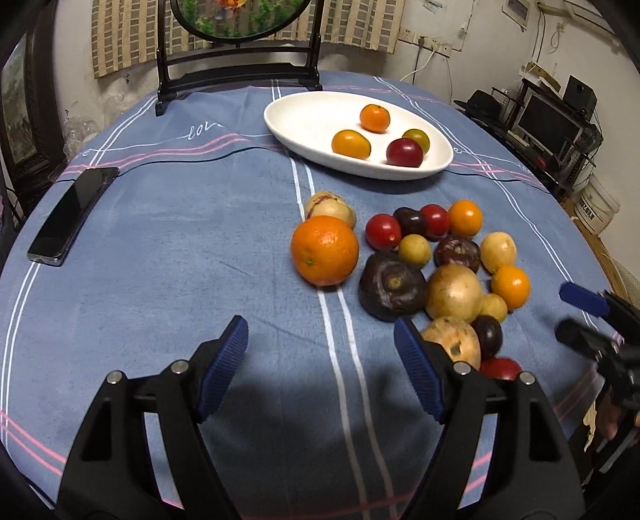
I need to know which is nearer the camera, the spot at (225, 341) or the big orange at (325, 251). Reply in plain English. For the spot at (225, 341) versus the big orange at (325, 251), closer to the camera is the spot at (225, 341).
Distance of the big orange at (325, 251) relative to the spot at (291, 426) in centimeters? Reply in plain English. Taking depth into account, the spot at (291, 426) and the big orange at (325, 251) are 10.0 cm apart.
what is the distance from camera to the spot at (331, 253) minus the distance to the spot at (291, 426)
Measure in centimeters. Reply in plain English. In this image, the spot at (331, 253) is behind the spot at (291, 426) by roughly 3.4 cm.
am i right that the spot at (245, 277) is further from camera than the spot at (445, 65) No.
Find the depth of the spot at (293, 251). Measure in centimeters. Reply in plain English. The estimated depth of the spot at (293, 251) from the camera is 15.0 cm.
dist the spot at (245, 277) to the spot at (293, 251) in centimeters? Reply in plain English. Measured in 3D, the distance from the spot at (245, 277) to the spot at (293, 251) is 4.0 cm.
